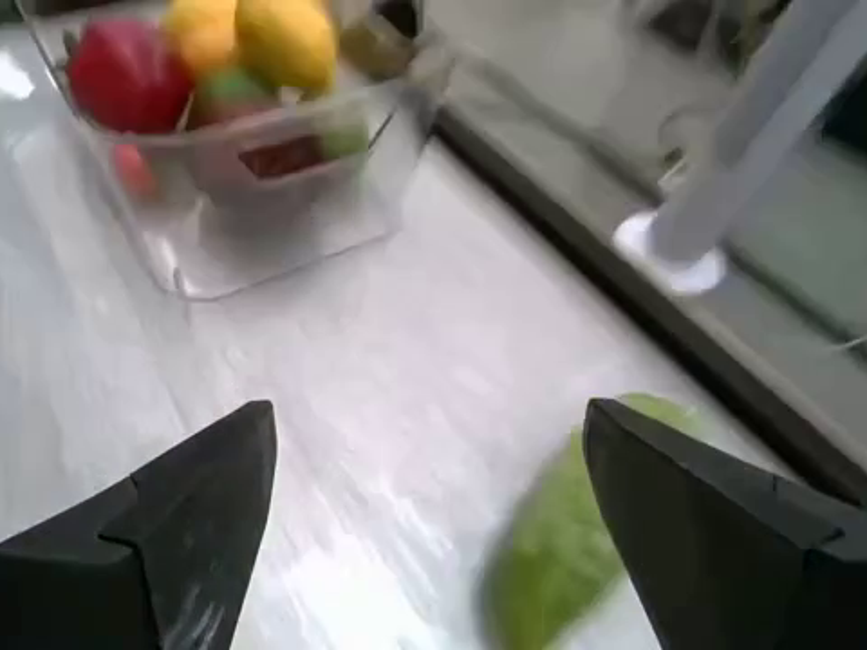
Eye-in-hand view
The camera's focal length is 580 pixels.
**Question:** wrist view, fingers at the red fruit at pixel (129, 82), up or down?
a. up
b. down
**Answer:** a.

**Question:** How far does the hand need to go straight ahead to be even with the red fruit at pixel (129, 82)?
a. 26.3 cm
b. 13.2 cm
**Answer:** a.

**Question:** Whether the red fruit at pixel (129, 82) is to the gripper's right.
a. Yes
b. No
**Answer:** b.

